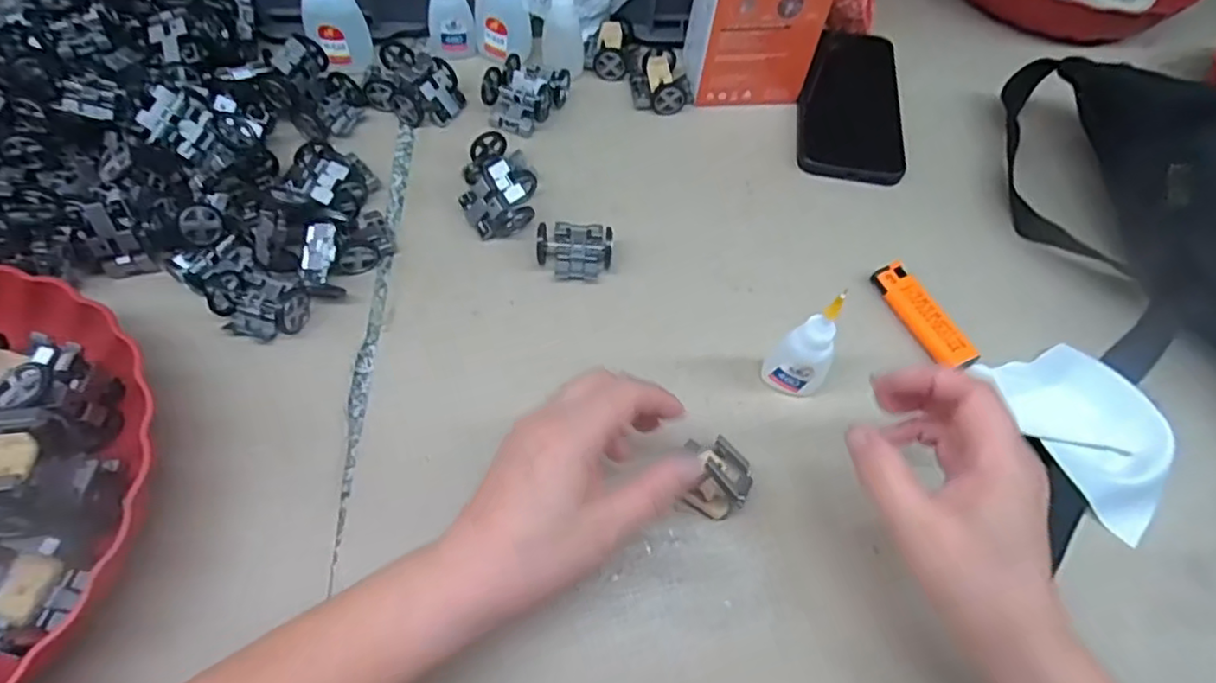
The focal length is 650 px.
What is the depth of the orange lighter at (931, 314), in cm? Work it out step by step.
Opposite edges: (880, 268), (965, 366)
Physical span ≈ 8.4 cm
Apparent span = √((965 − 880)² + (366 − 268)²) = 130 px
Distance = focal length × physical span / apparent span = 650 × 8.4 / 130 = 42.0 cm
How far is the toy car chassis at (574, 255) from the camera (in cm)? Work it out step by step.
Opposite edges: (536, 251), (613, 251)
Physical span ≈ 5.0 cm
Apparent span = 613 − 536 = 77 px
Distance = focal length × physical span / apparent span = 650 × 5.0 / 77 = 42.2 cm
